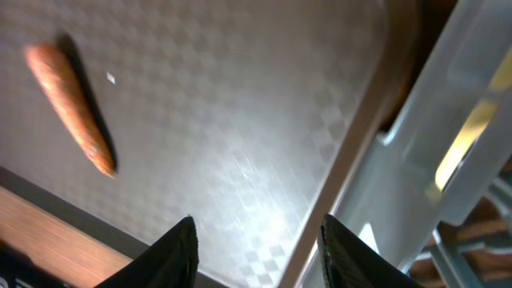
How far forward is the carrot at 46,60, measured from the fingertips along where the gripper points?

14.8 cm

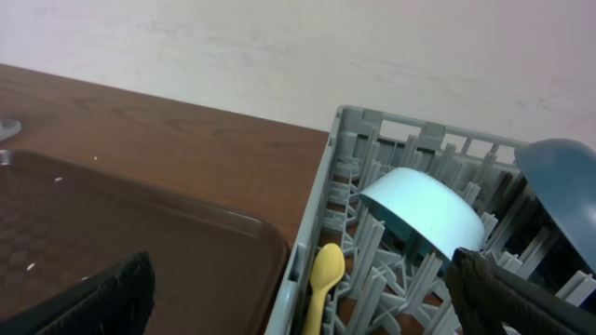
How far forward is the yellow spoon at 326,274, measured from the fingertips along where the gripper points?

13.9 cm

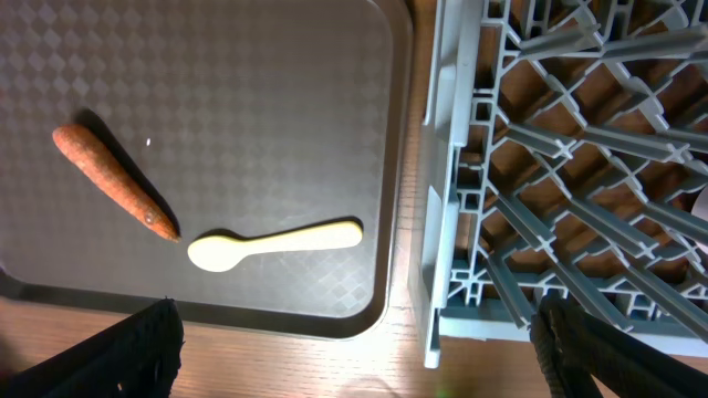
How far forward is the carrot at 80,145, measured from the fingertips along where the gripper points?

20.1 cm

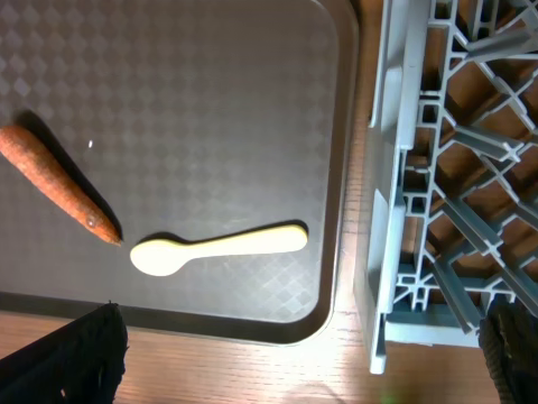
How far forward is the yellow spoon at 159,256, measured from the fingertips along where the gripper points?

19.7 cm

